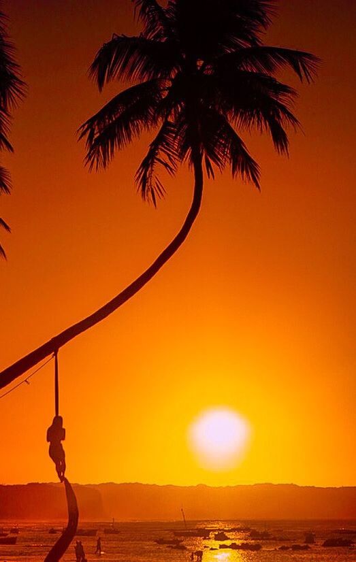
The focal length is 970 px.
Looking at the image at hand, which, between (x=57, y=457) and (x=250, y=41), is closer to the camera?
(x=57, y=457)

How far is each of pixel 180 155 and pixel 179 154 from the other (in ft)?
0.12

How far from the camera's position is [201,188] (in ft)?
67.0

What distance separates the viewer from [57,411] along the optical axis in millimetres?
18297

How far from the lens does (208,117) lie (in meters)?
21.0

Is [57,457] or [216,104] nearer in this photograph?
[57,457]

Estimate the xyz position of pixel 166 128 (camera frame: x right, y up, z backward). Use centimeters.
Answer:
(-25, 333, -2134)

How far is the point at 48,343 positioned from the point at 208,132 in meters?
5.90

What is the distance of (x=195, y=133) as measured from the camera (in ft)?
67.7

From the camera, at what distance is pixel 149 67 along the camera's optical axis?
21.2 metres

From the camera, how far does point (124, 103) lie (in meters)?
21.3

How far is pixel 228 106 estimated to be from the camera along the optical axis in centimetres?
2128

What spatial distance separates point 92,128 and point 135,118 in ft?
3.18

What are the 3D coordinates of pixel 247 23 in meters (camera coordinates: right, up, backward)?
(1.55, 5.76, -21.77)

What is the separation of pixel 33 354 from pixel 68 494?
8.76 ft

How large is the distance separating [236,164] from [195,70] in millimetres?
2238

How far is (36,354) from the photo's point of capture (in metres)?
18.4

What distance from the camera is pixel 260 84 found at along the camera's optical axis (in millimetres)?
21438

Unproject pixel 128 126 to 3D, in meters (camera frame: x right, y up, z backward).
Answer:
(-1.08, 3.35, -21.09)

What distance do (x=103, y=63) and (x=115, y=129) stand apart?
1472 millimetres
